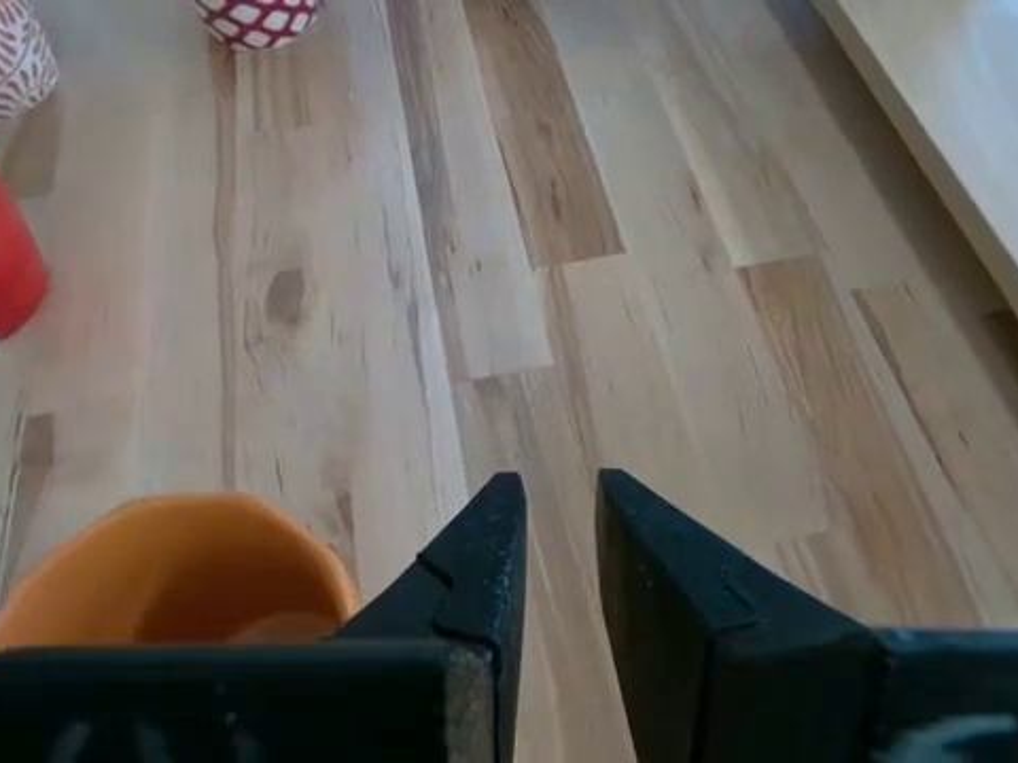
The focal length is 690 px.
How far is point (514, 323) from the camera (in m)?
0.295
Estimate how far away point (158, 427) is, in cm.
28.1
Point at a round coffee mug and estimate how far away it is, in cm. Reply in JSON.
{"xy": [194, 571], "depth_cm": 19.2}
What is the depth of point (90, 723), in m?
0.036
